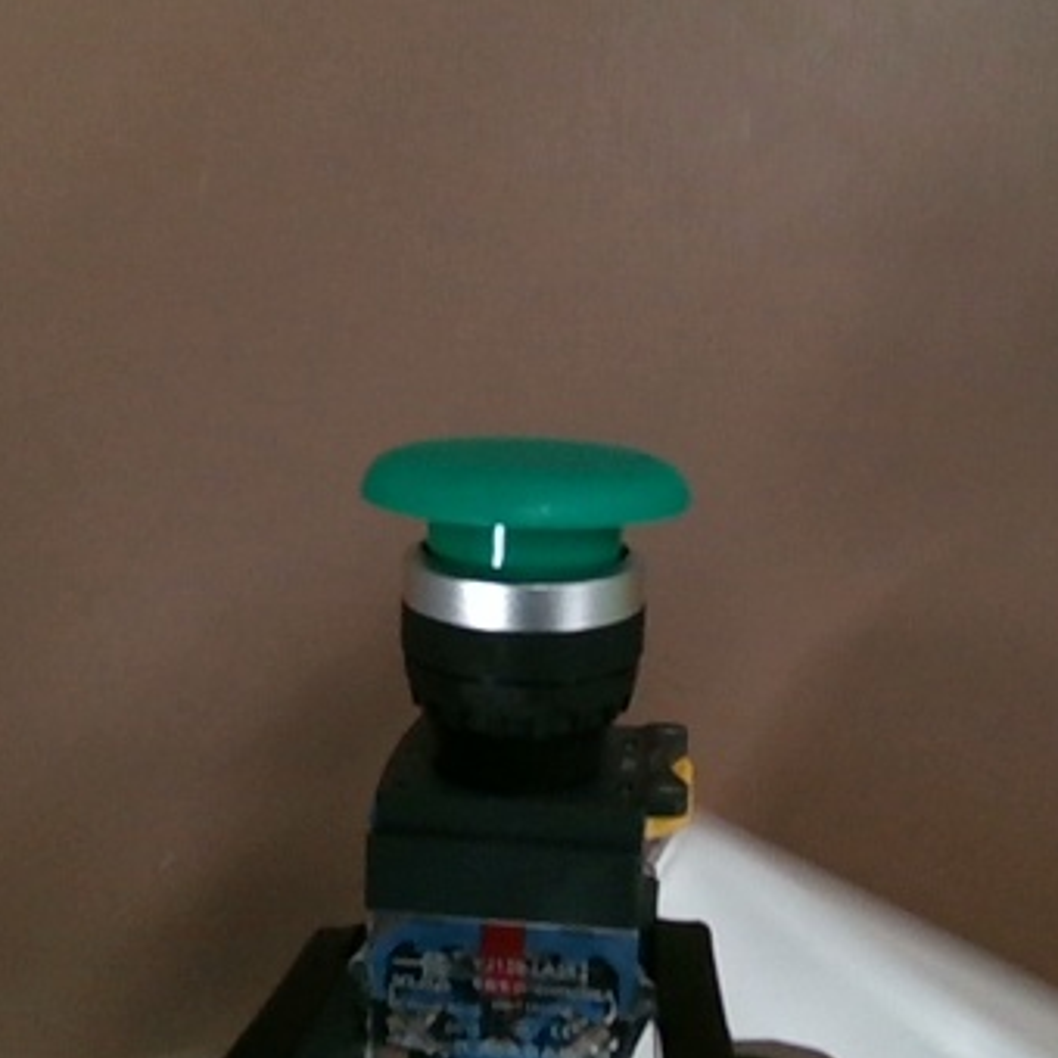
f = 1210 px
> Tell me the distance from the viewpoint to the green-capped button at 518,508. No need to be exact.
14 cm.
